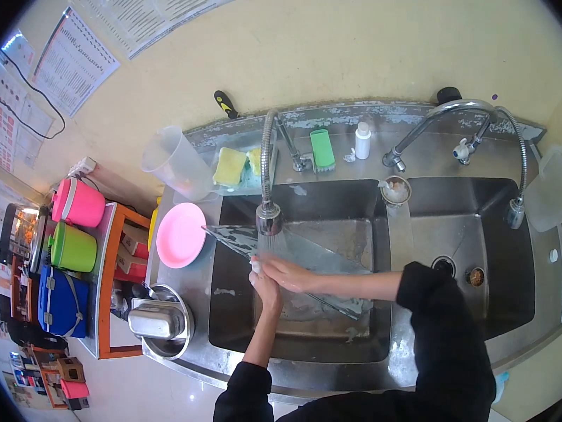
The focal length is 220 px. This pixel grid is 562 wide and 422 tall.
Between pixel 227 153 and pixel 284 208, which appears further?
pixel 284 208

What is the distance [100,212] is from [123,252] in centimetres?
37.7

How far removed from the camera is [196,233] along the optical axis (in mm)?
583

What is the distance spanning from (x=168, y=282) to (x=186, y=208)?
0.235m

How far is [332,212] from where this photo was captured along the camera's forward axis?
831mm

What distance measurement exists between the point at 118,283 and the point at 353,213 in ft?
6.737

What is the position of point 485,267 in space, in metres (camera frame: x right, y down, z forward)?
(0.812, 0.223, 0.547)

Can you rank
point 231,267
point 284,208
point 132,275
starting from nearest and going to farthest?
point 231,267 < point 284,208 < point 132,275

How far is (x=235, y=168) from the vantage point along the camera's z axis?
2.005ft

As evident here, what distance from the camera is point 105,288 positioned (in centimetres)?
73.7

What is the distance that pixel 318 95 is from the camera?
1.657 feet

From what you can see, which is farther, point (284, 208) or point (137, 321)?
point (284, 208)

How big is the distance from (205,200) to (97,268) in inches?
29.85

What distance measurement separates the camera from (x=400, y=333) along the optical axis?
37.5 centimetres

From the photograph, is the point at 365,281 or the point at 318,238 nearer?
the point at 365,281

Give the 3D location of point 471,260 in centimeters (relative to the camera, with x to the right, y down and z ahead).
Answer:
(75.7, 19.5, 59.2)

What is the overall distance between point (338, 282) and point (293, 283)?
0.260 ft

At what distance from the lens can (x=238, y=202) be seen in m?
0.685

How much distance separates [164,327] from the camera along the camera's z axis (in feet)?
1.362

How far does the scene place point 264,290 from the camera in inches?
15.68

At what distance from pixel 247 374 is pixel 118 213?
40.11 inches

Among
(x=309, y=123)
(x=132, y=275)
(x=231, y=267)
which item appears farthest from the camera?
(x=132, y=275)

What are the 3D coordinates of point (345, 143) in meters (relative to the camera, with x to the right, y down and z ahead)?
(0.189, -0.198, 0.593)
